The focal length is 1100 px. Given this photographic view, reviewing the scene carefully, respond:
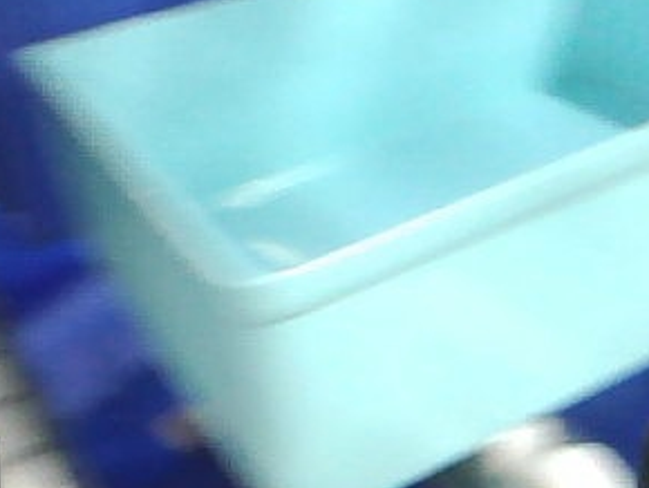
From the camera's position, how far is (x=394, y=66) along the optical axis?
0.561 metres

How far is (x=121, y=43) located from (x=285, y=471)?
23.9cm

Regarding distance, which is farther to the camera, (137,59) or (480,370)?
(137,59)

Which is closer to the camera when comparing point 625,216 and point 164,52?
point 625,216

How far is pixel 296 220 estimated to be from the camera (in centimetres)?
52.9

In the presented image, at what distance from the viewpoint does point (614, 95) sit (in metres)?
0.583

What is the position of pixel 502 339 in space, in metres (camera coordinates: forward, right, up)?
(0.364, 0.058, -0.031)

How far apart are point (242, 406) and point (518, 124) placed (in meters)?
0.300

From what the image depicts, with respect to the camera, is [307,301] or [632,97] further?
[632,97]

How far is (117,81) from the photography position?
0.503 metres

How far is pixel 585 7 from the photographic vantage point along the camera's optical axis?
588mm

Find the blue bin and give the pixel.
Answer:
[509, 166]

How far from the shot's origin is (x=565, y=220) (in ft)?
1.154

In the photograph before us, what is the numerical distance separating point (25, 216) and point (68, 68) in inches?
3.44

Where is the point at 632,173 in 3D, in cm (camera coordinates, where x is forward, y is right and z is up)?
(35.7, 9.9, 2.3)

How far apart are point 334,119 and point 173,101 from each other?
0.087m

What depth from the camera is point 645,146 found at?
352 millimetres

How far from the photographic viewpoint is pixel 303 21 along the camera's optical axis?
529mm
